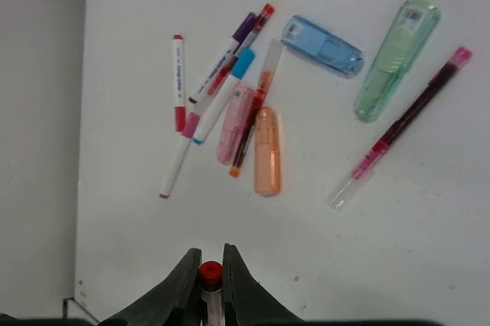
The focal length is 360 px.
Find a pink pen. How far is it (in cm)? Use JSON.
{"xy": [240, 104], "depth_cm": 36.3}
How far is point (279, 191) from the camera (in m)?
0.34
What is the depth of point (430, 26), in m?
0.24
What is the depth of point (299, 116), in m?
0.33
